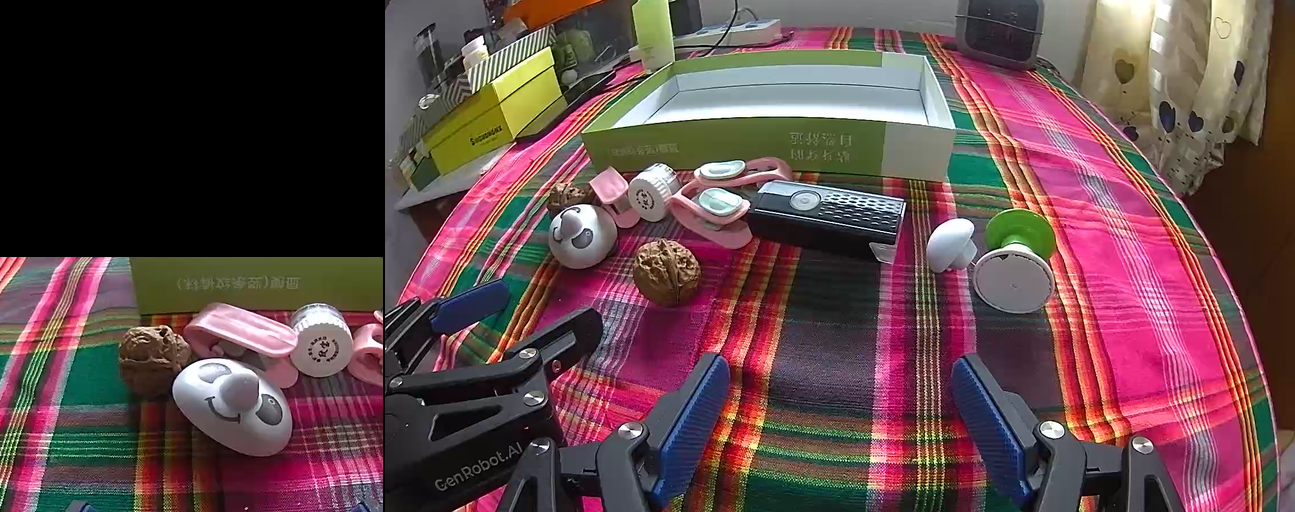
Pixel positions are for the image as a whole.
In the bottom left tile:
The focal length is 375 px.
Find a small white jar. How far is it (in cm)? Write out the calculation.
Pixel: (322, 341)
Opposite edges: (320, 303), (322, 377)
Size in the image = sqrt((322 - 320)^2 + (377 - 303)^2) = 74 px
Physical size: about 3.1 cm
Depth = focal length * physical size / size in the image = 375 * 3.1 / 74 = 15.7 cm
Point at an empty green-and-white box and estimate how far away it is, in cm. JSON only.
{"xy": [322, 279], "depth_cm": 17.2}
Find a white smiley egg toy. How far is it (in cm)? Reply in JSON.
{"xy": [233, 407], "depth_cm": 12.2}
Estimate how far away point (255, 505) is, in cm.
12.2
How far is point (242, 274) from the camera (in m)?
0.169
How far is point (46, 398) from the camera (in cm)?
15.3
